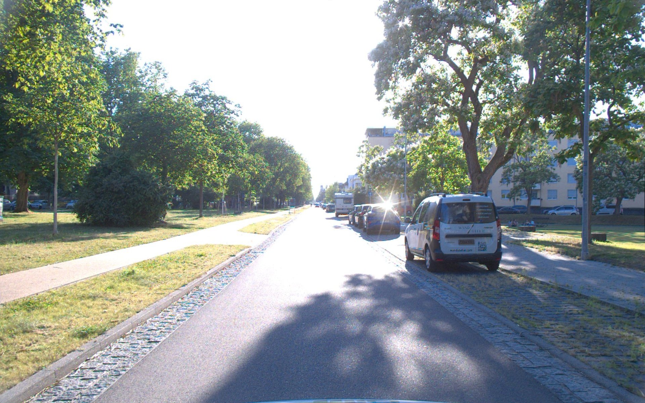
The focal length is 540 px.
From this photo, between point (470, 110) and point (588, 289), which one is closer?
point (588, 289)

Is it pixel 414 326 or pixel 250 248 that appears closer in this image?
pixel 414 326

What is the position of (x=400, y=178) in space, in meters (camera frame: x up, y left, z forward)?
(1.61, -6.19, 45.88)

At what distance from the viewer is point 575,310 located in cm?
802

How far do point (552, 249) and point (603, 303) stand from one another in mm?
8792

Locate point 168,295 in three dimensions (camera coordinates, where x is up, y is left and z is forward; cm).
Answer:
(-150, 259, 879)

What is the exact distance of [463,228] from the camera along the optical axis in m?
12.5

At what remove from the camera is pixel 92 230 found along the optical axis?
2206 centimetres

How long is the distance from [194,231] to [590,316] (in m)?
22.4

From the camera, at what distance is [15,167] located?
42.0 m

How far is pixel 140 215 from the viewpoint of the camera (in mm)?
26003

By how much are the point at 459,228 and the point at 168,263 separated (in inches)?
273

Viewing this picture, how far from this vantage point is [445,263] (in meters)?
13.0

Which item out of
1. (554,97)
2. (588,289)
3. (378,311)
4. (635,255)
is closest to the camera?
(378,311)

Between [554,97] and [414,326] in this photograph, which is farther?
[554,97]

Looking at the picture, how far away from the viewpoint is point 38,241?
16.2 m

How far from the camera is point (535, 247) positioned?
702 inches

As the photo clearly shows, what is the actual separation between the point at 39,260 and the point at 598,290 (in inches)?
468

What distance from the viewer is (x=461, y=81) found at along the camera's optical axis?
30416 mm

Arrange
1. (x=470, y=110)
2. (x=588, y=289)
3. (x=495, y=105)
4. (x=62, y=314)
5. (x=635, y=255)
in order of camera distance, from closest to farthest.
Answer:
(x=62, y=314) → (x=588, y=289) → (x=635, y=255) → (x=470, y=110) → (x=495, y=105)

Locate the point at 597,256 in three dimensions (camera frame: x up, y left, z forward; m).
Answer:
(-1.46, -7.03, 14.15)

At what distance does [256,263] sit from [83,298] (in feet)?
21.9

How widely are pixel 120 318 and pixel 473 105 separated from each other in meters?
26.2
